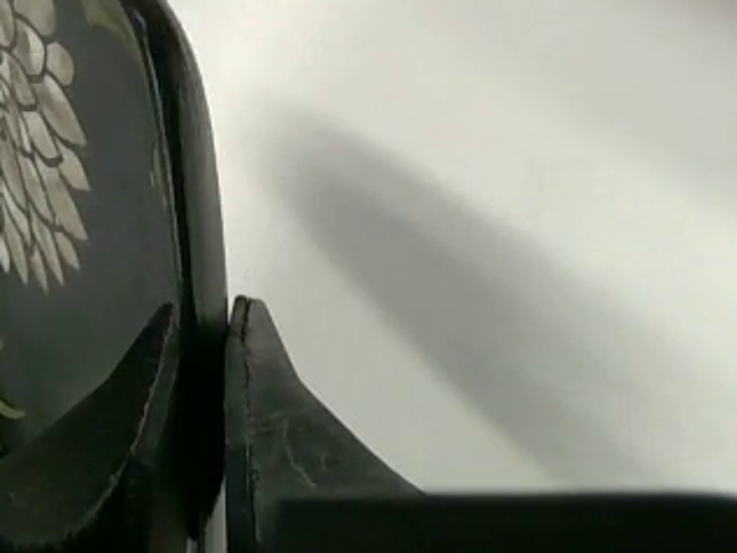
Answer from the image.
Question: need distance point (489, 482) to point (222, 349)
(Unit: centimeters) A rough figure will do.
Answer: It comes to 21 cm.

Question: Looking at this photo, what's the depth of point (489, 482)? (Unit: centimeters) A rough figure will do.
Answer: 32 cm, roughly.

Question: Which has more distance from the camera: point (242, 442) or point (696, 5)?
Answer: Point (696, 5), I'd say.

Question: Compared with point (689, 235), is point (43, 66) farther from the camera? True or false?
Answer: false

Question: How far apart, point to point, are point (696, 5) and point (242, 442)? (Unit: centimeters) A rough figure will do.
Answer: ~23 cm

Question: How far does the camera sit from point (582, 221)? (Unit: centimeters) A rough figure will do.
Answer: It's roughly 30 cm from the lens.

